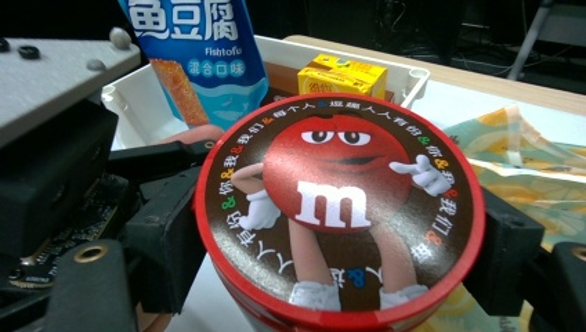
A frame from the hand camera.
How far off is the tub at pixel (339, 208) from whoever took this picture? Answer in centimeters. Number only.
5.6
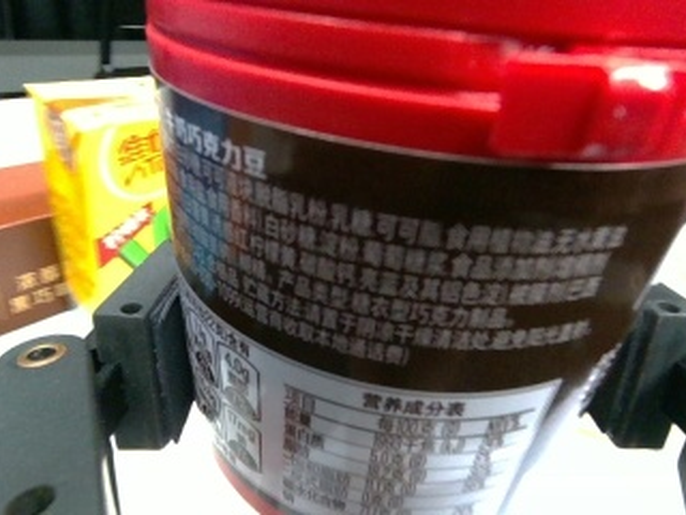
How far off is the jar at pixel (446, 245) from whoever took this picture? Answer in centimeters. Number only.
4.3
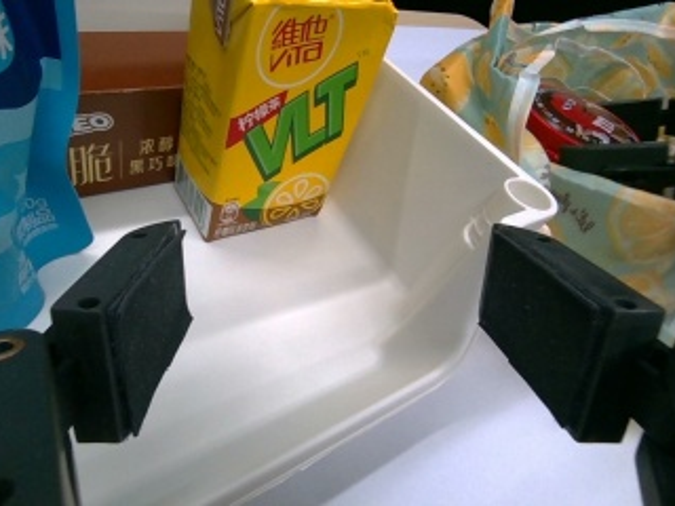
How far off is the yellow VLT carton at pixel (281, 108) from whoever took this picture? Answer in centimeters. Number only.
17.0
